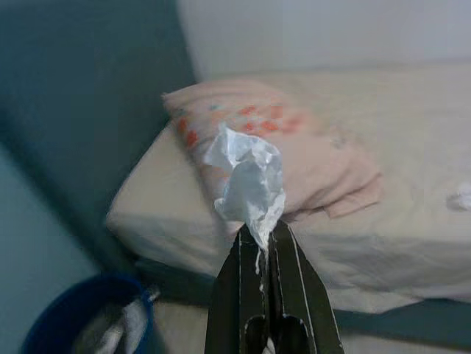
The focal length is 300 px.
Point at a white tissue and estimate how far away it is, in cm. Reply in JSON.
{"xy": [252, 199], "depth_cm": 9.0}
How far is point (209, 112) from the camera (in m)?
0.817
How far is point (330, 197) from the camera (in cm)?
63.1
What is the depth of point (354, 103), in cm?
98.1
